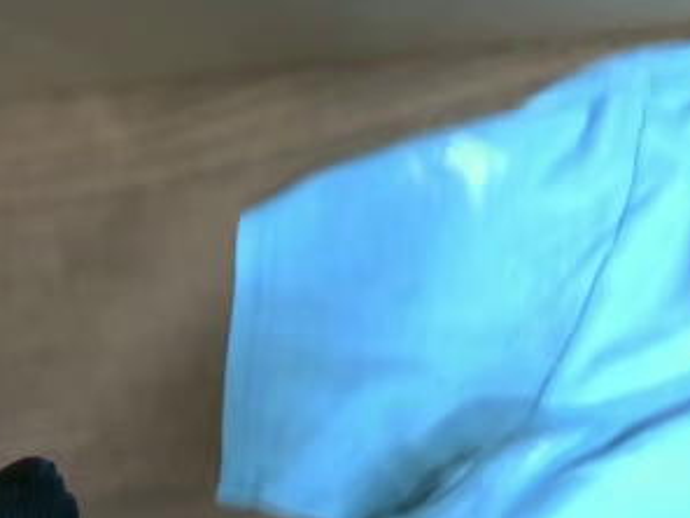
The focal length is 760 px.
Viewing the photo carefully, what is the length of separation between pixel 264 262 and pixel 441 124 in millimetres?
94

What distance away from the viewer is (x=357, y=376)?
302 mm

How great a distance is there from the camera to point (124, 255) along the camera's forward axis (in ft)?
1.058

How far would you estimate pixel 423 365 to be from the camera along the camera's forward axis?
0.988 ft

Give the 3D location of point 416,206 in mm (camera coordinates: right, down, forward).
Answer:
(30, -22, 314)

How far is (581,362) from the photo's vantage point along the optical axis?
295 millimetres

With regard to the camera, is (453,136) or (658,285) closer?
(658,285)

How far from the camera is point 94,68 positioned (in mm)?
314

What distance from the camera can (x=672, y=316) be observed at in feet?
0.967

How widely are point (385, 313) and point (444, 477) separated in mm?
67

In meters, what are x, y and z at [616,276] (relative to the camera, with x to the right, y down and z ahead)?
(0.111, 0.007, 0.300)

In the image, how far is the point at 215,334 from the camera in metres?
0.312

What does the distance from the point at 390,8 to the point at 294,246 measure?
0.102 metres

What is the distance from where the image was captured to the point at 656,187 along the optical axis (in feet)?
1.004

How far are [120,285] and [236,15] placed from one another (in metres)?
0.120

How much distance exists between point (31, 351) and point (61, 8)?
137 millimetres

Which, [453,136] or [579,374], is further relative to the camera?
[453,136]

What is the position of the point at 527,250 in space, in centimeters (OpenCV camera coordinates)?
(7.6, -0.3, 30.6)

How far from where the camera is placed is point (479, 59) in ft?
1.058

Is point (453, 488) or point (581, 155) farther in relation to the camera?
point (581, 155)

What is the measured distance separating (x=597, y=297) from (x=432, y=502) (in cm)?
10.4
